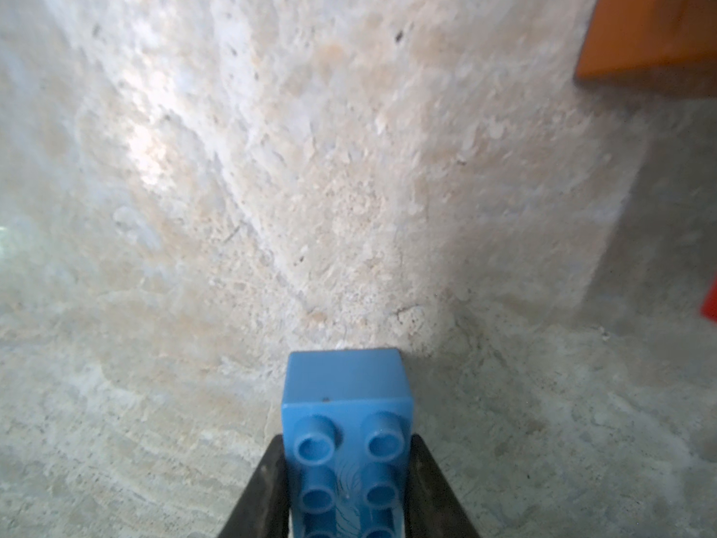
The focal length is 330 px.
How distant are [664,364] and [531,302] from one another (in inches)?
2.03

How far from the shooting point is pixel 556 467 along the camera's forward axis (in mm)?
117

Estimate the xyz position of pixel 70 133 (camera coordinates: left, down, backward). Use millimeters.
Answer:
(61, -27, -65)

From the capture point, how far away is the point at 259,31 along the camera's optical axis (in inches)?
2.46

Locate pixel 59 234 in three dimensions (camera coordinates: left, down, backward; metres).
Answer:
(0.070, -0.008, -0.072)

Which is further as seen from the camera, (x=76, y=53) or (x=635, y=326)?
(x=635, y=326)

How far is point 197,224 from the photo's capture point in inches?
2.93

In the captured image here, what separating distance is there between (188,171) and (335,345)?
0.054 m

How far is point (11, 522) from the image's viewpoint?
105 millimetres

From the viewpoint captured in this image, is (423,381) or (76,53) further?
(423,381)

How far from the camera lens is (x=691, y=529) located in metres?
0.142

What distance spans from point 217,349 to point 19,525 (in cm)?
10.0

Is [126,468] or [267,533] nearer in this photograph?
[267,533]

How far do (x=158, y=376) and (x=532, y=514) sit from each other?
5.41 inches

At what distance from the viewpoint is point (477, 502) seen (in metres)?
0.120

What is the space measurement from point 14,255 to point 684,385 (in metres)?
0.191

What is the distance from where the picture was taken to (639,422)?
0.370 ft

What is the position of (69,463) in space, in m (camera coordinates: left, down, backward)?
(0.090, 0.056, -0.097)

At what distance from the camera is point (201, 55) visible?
2.47 inches

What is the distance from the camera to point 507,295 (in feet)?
0.291

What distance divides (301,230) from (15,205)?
6.4 centimetres
